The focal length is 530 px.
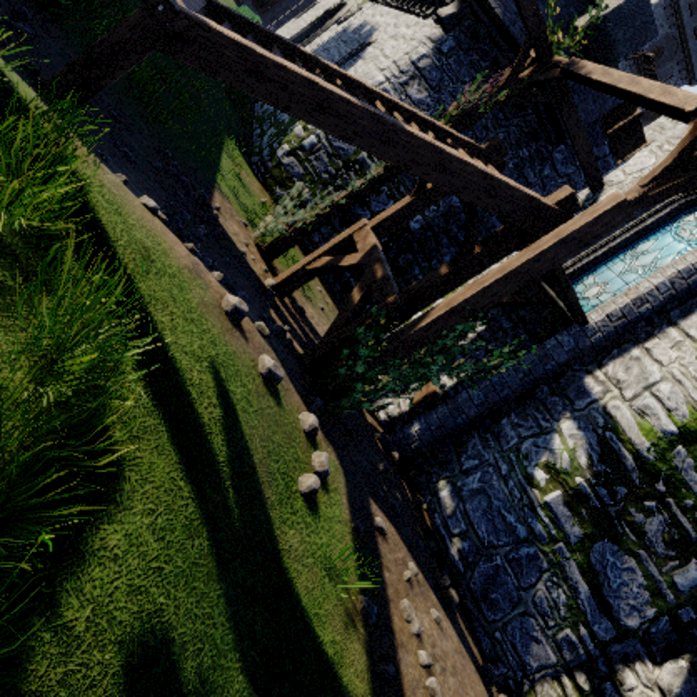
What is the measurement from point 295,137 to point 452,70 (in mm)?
5152

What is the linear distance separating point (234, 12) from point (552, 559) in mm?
10195

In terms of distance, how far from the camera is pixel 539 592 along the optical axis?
8706mm

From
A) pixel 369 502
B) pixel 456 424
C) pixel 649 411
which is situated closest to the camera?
pixel 369 502

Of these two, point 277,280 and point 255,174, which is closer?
point 277,280

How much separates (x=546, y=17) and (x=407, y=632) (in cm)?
1518

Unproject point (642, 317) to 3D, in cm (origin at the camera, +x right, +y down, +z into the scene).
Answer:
(540, -57, 921)

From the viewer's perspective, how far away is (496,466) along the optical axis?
9468mm

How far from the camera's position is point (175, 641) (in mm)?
3476

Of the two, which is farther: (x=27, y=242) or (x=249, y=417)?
(x=249, y=417)

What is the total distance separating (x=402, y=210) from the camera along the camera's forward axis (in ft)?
35.3

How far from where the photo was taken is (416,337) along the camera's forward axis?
733 cm

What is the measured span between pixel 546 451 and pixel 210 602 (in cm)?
675

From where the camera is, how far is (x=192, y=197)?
35.0 ft

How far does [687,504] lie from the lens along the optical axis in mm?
8035

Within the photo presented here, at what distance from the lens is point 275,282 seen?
38.0 feet

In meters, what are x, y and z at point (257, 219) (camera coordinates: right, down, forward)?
(-2.31, -3.42, 14.11)

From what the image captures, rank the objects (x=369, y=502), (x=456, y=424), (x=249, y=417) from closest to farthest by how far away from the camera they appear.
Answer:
(x=249, y=417)
(x=369, y=502)
(x=456, y=424)

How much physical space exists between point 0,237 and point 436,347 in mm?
5218

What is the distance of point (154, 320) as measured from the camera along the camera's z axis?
14.6 feet

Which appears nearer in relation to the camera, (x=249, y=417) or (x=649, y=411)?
(x=249, y=417)

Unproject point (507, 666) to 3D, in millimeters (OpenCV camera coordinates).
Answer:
(2655, 5180, 8844)

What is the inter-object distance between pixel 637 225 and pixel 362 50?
1298cm
